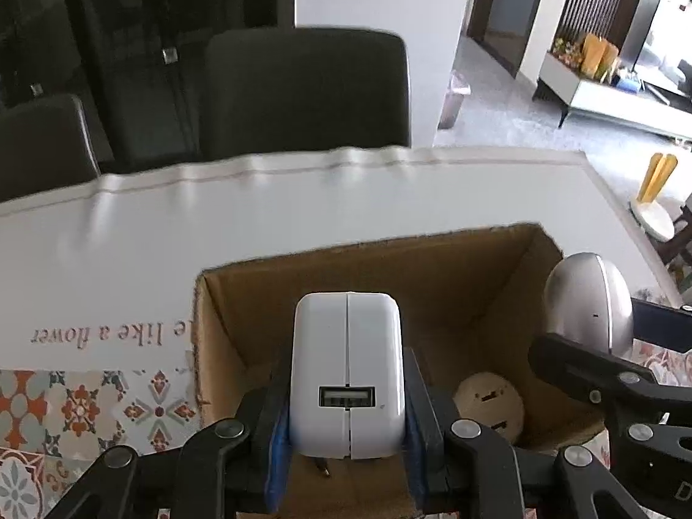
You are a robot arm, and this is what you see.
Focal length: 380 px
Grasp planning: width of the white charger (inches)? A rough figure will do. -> 1 inch
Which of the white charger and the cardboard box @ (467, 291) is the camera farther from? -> the cardboard box
